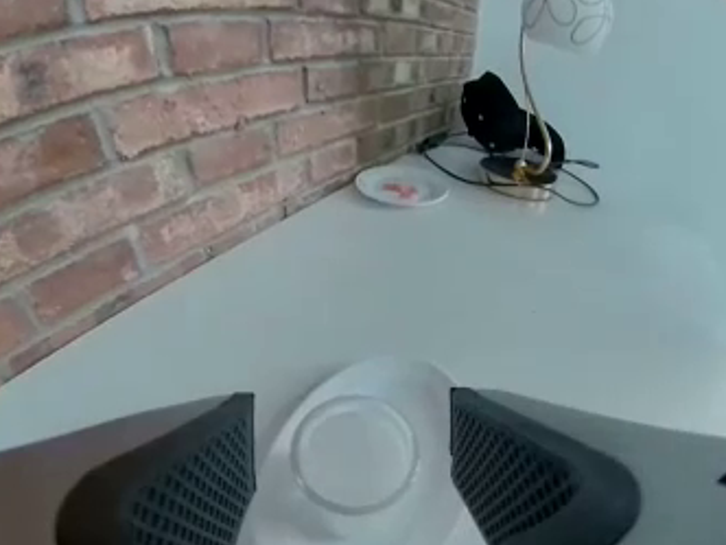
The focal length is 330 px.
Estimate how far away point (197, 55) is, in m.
0.272
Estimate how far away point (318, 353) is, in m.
0.272
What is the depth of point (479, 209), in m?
0.497
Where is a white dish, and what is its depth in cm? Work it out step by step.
Pixel: (401, 187)
Edges: (357, 186), (447, 186)
Span in the image = 447 - 357 = 90 px
True span ≈ 15.3 cm
Distance from the camera = focal length × true span / span in the image = 330 × 15.3 / 90 = 56.1 cm
